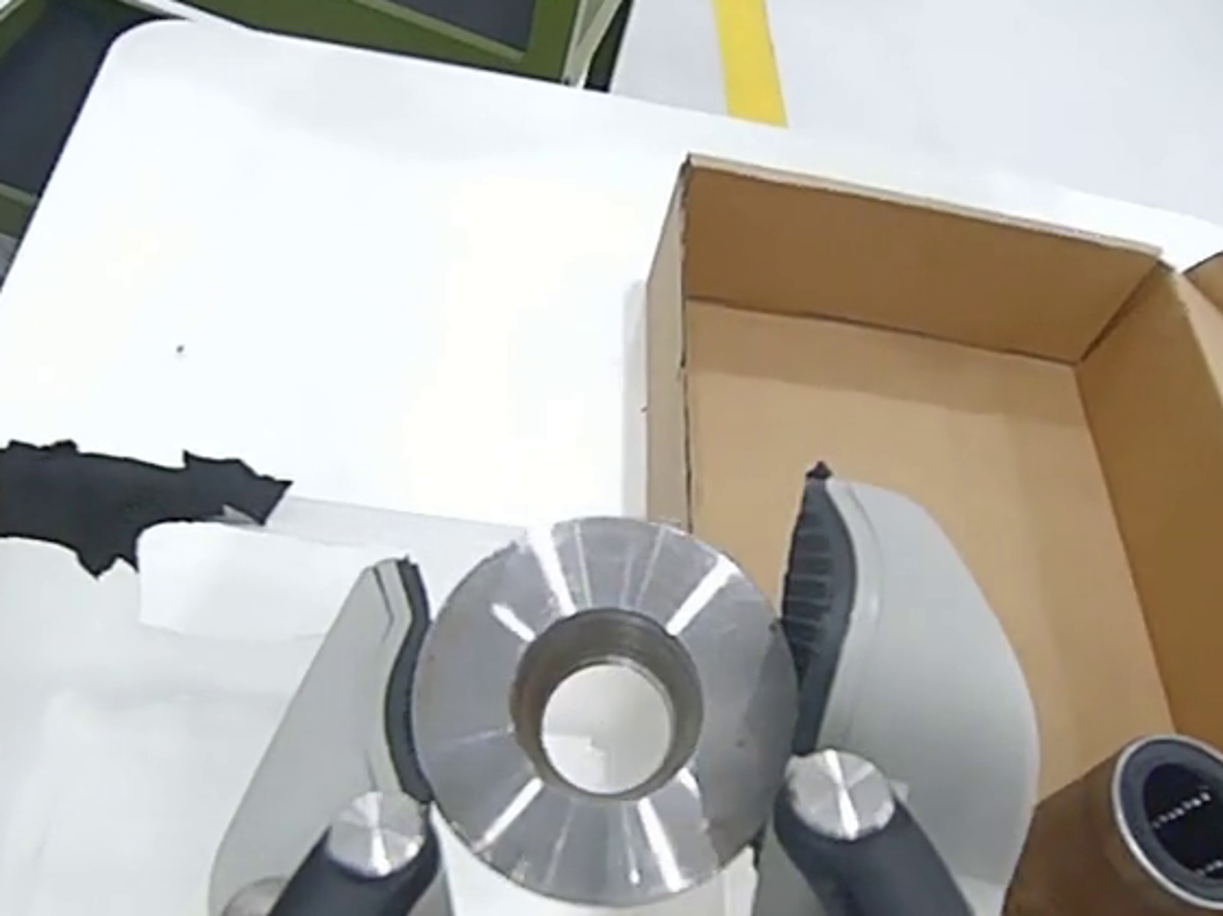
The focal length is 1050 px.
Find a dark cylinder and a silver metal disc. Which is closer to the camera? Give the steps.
Dark cylinder: at (1121, 875), depth ≈ 28.4 cm
Silver metal disc: at (599, 588), depth ≈ 11.6 cm
Depths: 11.6 < 28.4
Closer to the camera: silver metal disc
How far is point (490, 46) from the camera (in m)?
0.764
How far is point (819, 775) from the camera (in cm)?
9.3
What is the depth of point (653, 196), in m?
0.487
